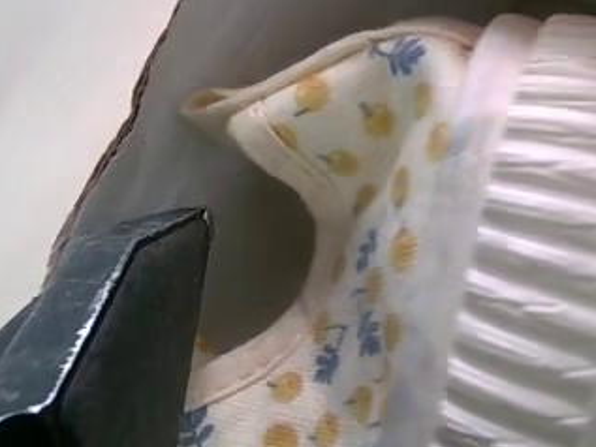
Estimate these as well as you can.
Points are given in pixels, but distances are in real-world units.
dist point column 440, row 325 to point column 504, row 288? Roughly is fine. approx. 7 mm
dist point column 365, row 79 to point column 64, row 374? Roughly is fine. approx. 58 mm
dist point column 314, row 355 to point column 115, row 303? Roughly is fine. approx. 46 mm
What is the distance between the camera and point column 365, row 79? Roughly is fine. approx. 102 mm
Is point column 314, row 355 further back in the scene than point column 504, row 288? yep
